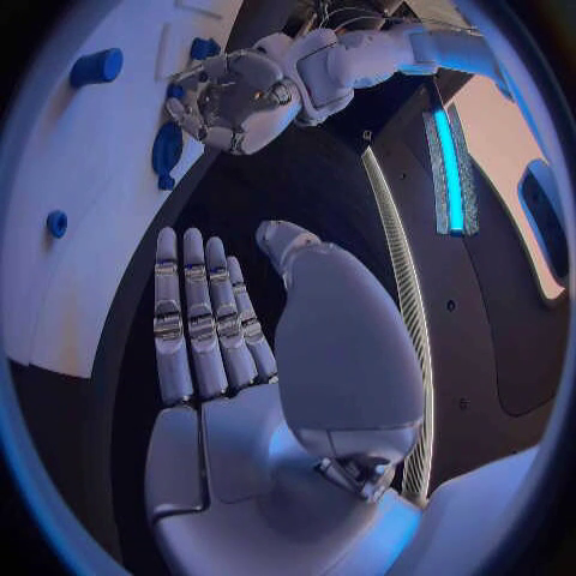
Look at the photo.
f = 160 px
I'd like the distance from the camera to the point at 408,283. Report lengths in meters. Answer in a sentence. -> Looking through the camera, the point at 408,283 is about 1.358 m away.
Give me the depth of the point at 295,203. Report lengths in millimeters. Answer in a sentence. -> The camera sees the point at 295,203 at a depth of 1026 mm.
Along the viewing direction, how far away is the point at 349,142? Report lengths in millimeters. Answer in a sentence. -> From where the picture was taken, the point at 349,142 is about 2037 mm away.
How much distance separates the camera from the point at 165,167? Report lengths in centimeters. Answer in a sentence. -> From the viewpoint of this photo, the point at 165,167 is 16.8 cm away.
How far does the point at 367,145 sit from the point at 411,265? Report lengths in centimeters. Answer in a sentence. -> Measured point to point, the point at 411,265 and the point at 367,145 are 176.8 cm apart.
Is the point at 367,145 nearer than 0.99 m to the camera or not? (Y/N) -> N
